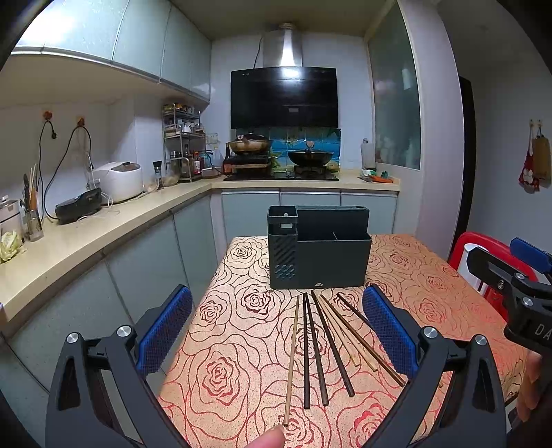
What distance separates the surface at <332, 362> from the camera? ~0.260m
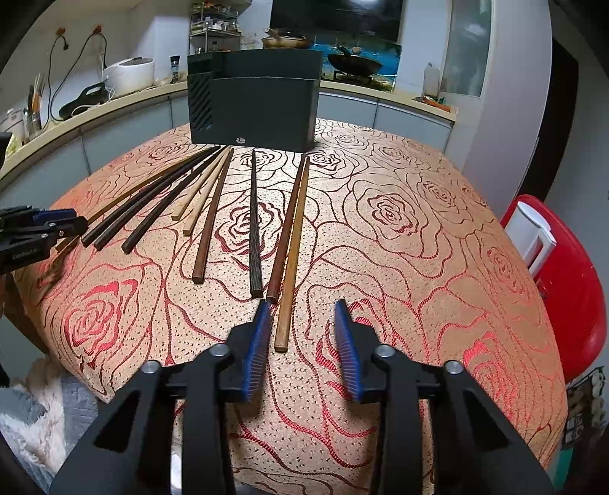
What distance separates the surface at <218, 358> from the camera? ~0.074m
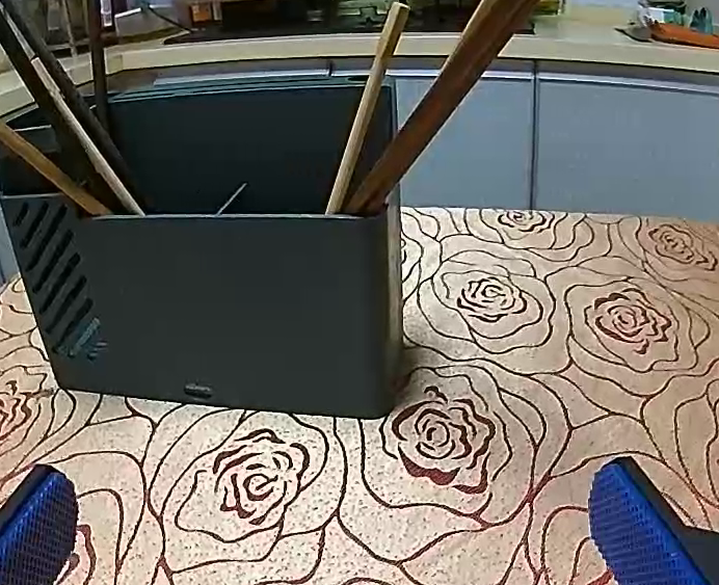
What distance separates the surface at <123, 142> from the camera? ~0.321m
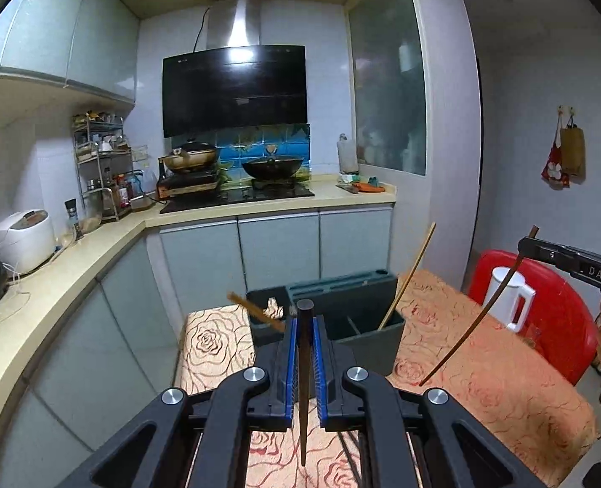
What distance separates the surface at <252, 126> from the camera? ~1.467m
